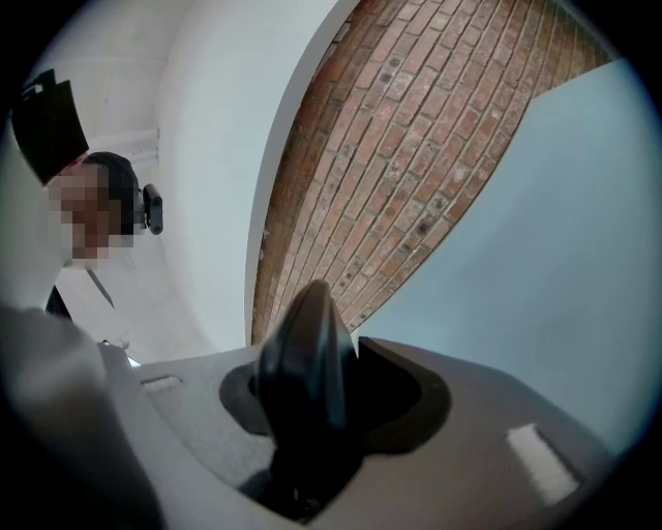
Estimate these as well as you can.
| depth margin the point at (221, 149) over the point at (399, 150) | 6.9 cm |
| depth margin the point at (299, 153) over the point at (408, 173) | 9.2 cm |
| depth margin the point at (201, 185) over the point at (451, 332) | 34.5 cm |
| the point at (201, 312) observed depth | 157.3 cm |
